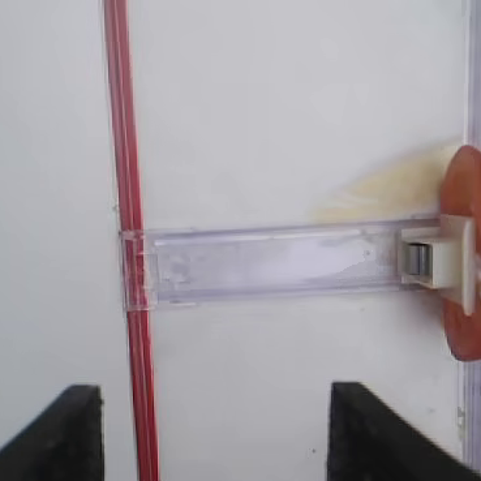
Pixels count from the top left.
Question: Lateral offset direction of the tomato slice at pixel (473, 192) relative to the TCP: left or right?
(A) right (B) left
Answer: A

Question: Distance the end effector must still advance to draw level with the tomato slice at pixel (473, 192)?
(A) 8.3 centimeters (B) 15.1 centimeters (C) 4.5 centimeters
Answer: B

